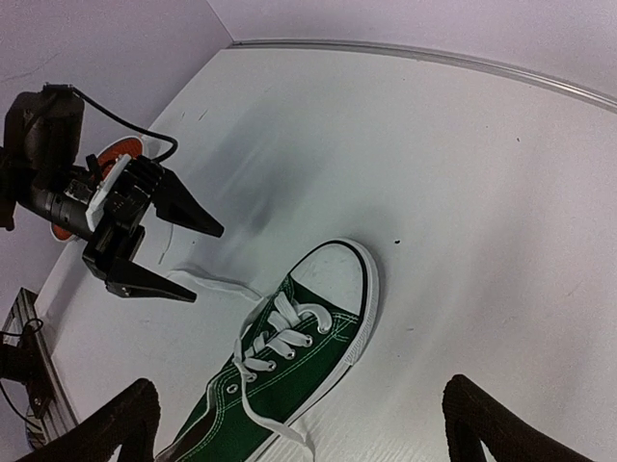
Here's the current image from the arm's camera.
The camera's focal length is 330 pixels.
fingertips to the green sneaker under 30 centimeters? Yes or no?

yes

